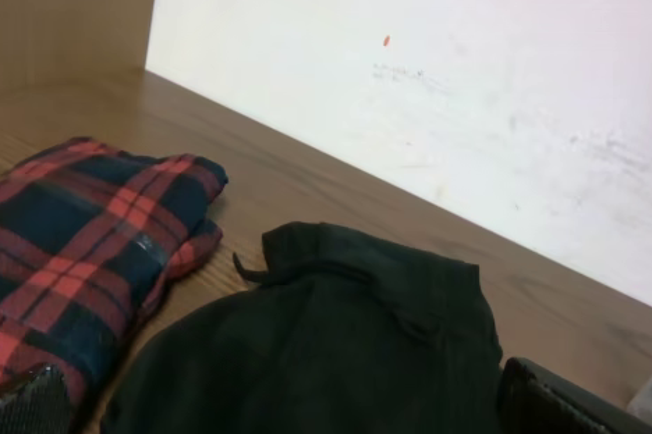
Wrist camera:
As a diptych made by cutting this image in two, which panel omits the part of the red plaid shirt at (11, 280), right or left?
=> right
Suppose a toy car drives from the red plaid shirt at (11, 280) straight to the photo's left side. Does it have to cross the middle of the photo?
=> no
